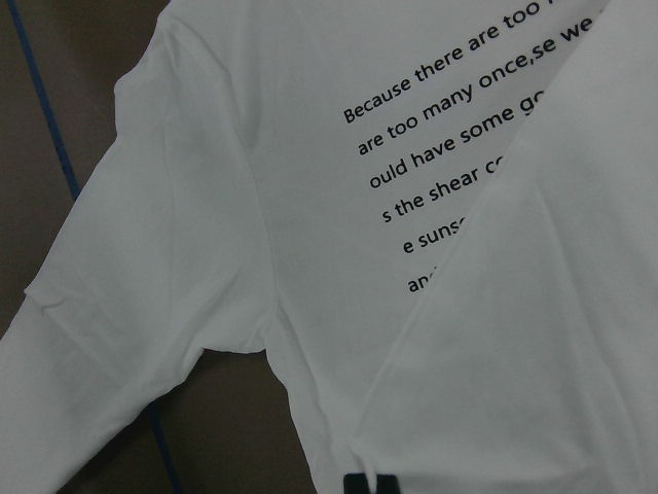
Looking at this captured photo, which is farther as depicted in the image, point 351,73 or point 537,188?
point 351,73

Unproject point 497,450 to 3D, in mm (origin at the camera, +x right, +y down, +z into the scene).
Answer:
(71, 88, 204)

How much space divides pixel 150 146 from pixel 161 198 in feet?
0.14

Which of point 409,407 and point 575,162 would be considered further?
point 575,162

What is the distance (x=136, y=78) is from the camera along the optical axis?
1.230 feet

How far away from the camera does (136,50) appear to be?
1.236 ft

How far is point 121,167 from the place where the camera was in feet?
1.25

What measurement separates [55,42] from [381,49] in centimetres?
30.2

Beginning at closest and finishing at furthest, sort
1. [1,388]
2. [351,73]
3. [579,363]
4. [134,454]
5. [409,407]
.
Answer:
1. [409,407]
2. [579,363]
3. [351,73]
4. [134,454]
5. [1,388]

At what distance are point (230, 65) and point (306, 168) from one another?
0.322ft

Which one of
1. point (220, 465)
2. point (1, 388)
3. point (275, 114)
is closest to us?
point (275, 114)

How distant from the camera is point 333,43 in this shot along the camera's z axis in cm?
30.7

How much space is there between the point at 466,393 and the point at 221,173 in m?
0.23

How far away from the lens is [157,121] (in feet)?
1.20

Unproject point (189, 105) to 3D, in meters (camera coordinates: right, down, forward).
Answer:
(-0.105, -0.104, 0.355)

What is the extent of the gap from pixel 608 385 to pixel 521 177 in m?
0.10

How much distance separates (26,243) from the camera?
0.43 meters

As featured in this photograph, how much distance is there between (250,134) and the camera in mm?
333

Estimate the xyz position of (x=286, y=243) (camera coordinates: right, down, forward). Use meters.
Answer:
(-0.030, -0.001, 0.323)

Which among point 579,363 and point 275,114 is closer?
point 579,363

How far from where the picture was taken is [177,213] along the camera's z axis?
0.36 m

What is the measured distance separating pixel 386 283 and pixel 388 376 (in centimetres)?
9.9

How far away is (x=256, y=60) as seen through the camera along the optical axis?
13.03 inches
